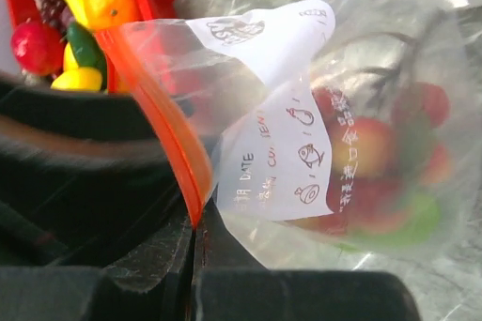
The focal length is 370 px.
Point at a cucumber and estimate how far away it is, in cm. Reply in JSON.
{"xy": [88, 54], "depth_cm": 46.0}
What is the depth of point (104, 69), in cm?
47.0
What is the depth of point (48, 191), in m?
0.118
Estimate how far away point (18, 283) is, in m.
0.033
